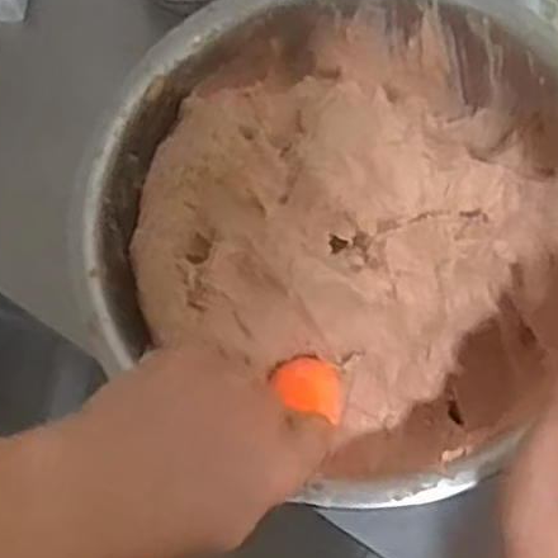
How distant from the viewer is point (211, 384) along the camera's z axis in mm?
325

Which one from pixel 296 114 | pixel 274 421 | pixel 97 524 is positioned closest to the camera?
pixel 97 524

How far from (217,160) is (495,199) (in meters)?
0.151

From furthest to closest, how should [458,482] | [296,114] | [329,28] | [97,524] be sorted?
1. [329,28]
2. [296,114]
3. [458,482]
4. [97,524]

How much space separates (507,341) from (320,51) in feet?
0.674

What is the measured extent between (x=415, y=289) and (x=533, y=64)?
15.0cm

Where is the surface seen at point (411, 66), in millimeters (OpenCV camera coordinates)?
(82, -131, 520)

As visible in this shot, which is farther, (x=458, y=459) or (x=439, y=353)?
(x=439, y=353)

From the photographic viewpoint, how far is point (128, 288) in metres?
0.454

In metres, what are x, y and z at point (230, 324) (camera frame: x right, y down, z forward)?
(-0.023, 0.022, 0.421)

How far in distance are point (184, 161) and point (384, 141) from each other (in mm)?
102

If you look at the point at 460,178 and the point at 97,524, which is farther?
the point at 460,178

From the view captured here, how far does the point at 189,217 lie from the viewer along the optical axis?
430 millimetres

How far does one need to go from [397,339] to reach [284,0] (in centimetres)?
20.3

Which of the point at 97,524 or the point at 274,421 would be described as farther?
the point at 274,421

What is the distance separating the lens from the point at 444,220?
1.345 feet

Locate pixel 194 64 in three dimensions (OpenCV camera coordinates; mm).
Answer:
(-46, -120, 486)

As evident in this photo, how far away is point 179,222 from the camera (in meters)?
0.432

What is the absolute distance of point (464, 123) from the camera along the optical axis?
0.524m

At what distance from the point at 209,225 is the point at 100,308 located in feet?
0.231

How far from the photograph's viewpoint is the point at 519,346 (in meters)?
0.475

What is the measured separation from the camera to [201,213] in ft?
1.401

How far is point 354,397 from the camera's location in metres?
0.447
